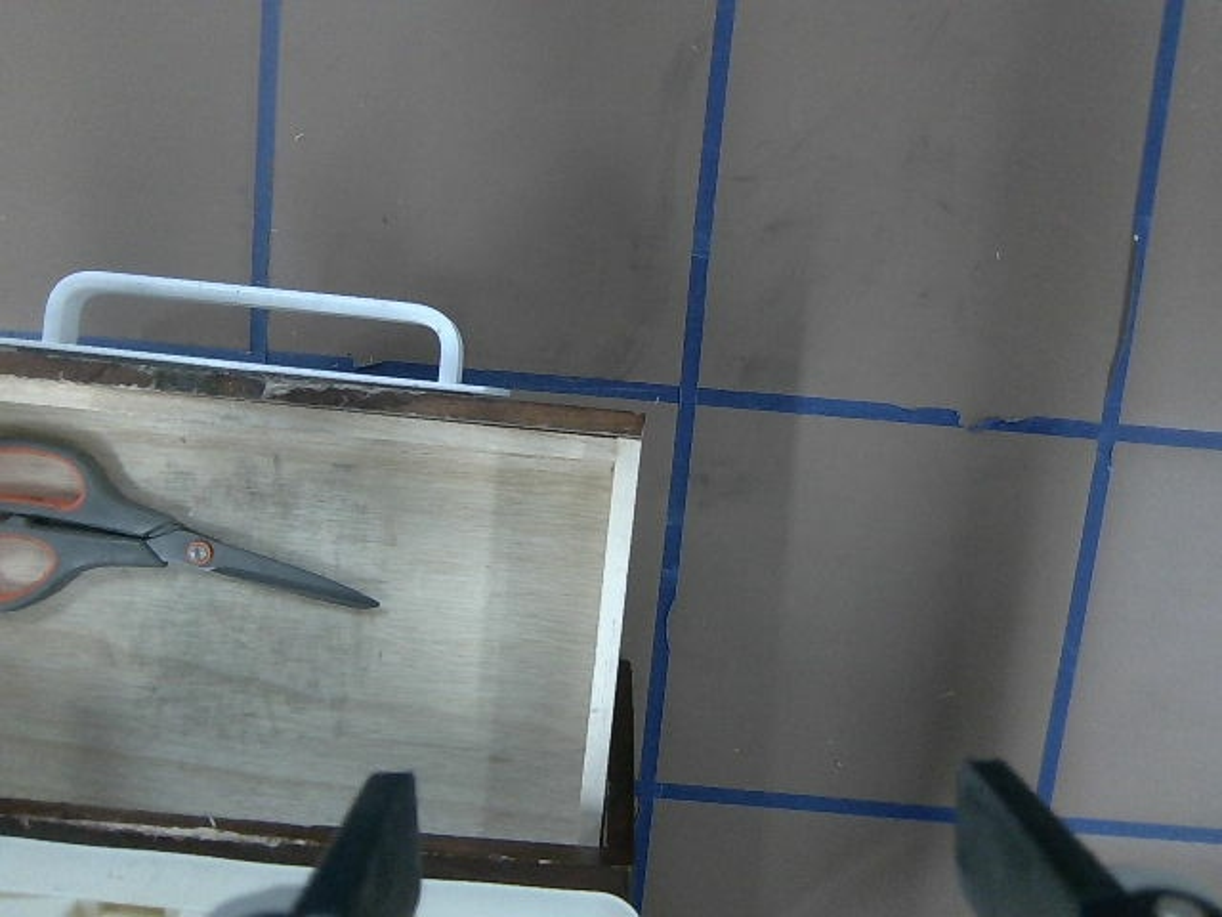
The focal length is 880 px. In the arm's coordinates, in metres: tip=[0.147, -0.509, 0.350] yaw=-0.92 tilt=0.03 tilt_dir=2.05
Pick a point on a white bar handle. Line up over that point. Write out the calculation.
White bar handle: at (79, 287)
Going straight down, the gripper lands at: (653, 506)
Gap right in the picture ≈ -0.230 m
Gap up in the picture ≈ 0.114 m
Picture right, in the arm's axes = (cos(yaw), sin(yaw)) = (cos(-0.92), sin(-0.92)) = (0.606, -0.796)
Picture up, in the arm's axes = (-sin(yaw), cos(yaw)) = (0.796, 0.606)
Move = gap right × picture right + gap up × picture up = -0.230 × (0.606, -0.796) + 0.114 × (0.796, 0.606) = (-0.049, 0.252) m
New position = tip + move = (0.147, -0.509) + (-0.049, 0.252) = (0.098, -0.257) m
Distance to move = √((-0.049)² + 0.252²) = 0.257 m
Lined up to begin with (within 0.02 m)? 0.257 ≥ 0.02, so no
